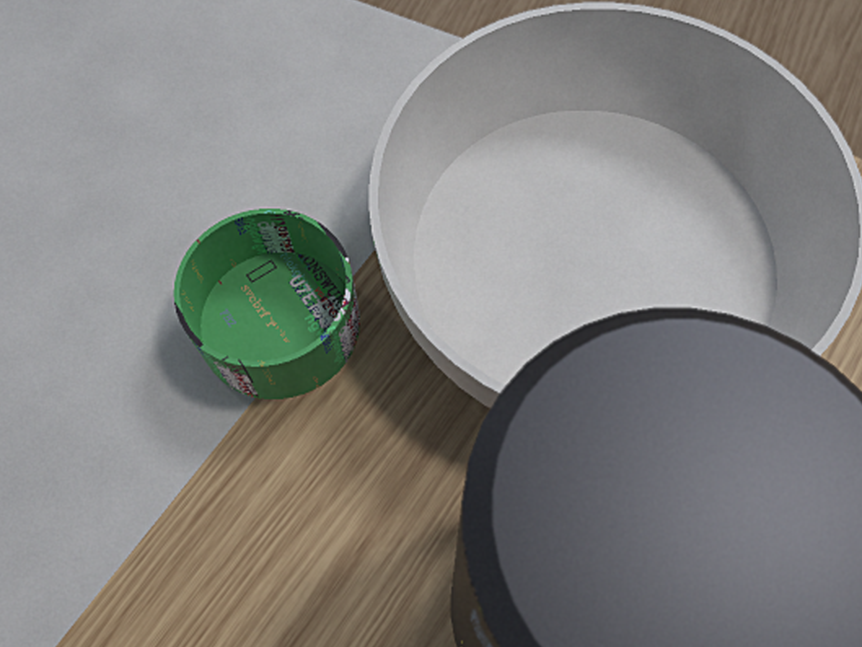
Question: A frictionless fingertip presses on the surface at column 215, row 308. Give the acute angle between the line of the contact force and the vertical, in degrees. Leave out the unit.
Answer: 0

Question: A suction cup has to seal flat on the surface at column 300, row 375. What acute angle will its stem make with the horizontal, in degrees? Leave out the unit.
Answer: 0

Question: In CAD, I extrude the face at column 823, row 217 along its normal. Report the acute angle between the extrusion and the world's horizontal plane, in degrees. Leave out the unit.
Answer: 11

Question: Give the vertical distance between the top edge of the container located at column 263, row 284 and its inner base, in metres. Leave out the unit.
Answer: 0.02

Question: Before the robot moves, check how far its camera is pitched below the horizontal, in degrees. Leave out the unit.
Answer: 65

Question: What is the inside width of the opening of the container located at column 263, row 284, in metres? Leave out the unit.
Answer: 0.05

